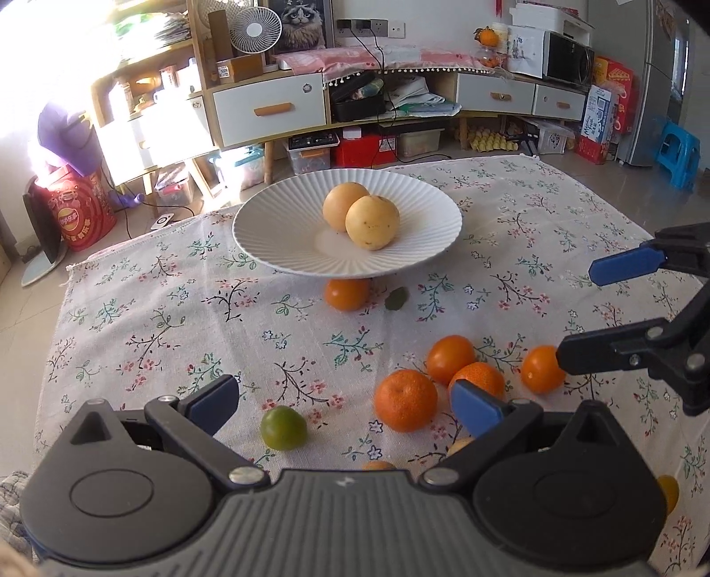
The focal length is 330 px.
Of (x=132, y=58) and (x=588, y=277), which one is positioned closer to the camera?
(x=588, y=277)

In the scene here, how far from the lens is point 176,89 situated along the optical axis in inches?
31.89

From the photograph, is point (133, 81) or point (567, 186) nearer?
point (567, 186)

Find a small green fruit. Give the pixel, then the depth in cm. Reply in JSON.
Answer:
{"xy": [283, 428], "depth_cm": 18.0}

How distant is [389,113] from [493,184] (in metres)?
0.837

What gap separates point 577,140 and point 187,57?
1.968 metres

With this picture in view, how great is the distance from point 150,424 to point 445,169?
481 mm

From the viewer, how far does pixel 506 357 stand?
221 mm

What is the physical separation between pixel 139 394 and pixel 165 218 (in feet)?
3.319

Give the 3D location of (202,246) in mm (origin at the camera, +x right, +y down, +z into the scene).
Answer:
(-159, -64, 344)

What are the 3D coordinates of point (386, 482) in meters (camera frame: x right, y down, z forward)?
(0.008, 0.035, 0.057)

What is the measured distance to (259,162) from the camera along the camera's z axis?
1102 millimetres

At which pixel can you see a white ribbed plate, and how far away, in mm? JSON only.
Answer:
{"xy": [266, 240], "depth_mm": 291}

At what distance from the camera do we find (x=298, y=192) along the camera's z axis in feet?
1.160

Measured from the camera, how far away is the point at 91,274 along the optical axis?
32.3cm

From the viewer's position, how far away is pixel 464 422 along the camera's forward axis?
0.401 feet

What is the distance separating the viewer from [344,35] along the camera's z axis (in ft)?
3.304

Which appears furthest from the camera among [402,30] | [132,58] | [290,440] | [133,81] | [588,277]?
[402,30]

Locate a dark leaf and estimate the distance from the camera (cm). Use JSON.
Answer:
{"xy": [396, 298], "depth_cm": 27.6}

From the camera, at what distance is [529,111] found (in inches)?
47.35
